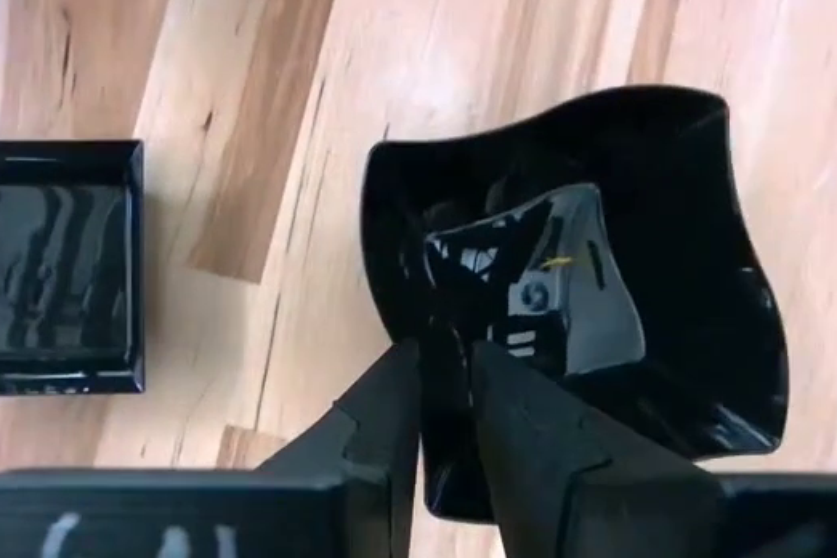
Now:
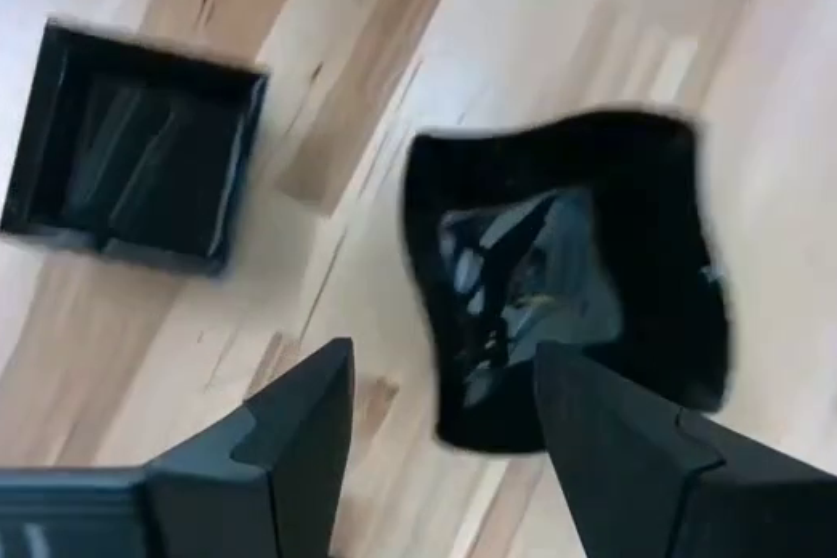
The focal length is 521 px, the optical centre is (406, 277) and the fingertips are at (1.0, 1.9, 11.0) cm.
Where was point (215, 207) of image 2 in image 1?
[122, 305]
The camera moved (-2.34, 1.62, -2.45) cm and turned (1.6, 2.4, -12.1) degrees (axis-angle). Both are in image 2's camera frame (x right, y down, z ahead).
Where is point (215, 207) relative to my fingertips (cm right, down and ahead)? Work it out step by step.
Match in image 1: (122, 305)
Lens distortion: small
Corrected for the turn = (122, 305) rotated by (-1.6, -2.4, 12.1) degrees = (92, 256)
Disparity in x = 92 - 215 = -123 px
Pixels from centre = 92 - 406 = -314 px
Depth = (focal length · move right - pixels from centre · move ahead) / disparity = (521 · (-2.34) - (-314) · (-2.45)) / (-123) = (-1219.14 - 769.3) / (-123) = -1988.44 / (-123) = 16.2 cm
Right of the camera = (x - centre x) · depth / focal length = (215 - 406) · 16.2 / 521 = -5.9 cm
Down from the camera = (y - centre y) · depth / focal length = (207 - 277) · 16.2 / 521 = -2.2 cm
From the fingertips = (right, down, depth) - fingertips = (-5.9, -2.2, 16.2) - (1.0, 1.9, 11.0) = (-6.9, -4.1, 5.2) cm
Between the fingers? no
